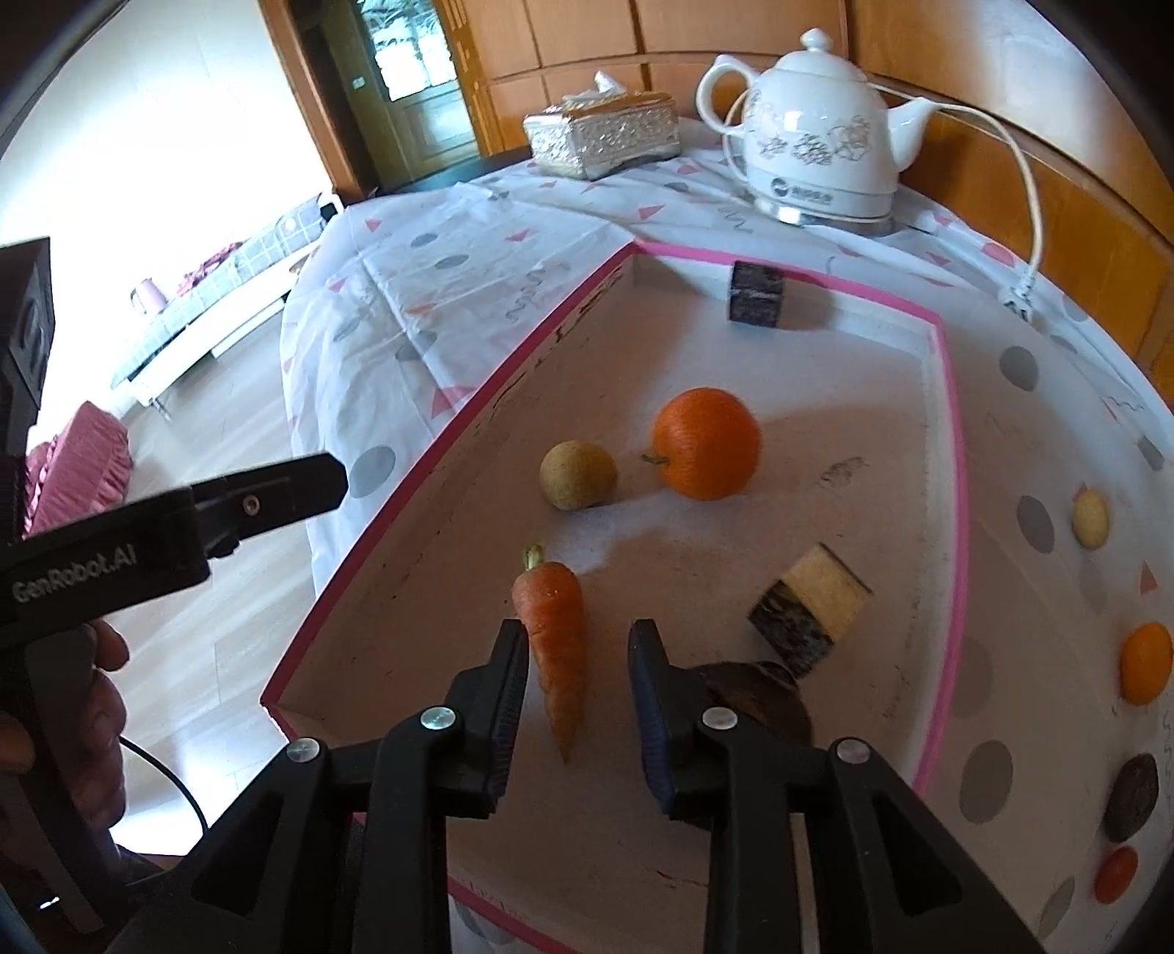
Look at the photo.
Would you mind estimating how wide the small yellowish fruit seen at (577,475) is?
0.027 metres.

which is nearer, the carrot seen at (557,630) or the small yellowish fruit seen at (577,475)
The carrot.

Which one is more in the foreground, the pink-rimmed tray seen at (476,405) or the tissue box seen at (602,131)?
The pink-rimmed tray.

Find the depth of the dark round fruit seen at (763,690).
0.101 metres.

